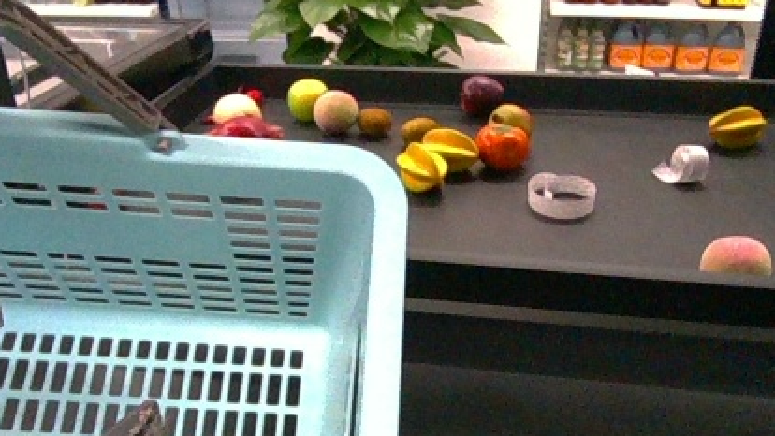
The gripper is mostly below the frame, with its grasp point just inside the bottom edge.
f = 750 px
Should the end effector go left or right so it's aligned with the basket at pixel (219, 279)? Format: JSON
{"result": "left"}
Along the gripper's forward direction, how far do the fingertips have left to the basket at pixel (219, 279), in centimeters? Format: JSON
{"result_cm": 32.3}
